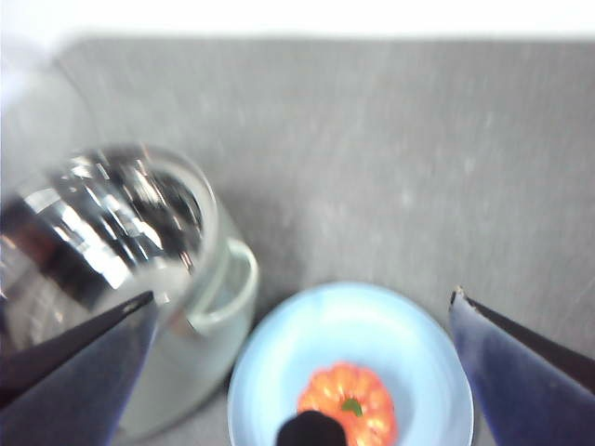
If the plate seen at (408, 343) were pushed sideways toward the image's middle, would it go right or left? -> left
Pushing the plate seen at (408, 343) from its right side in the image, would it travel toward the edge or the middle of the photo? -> the middle
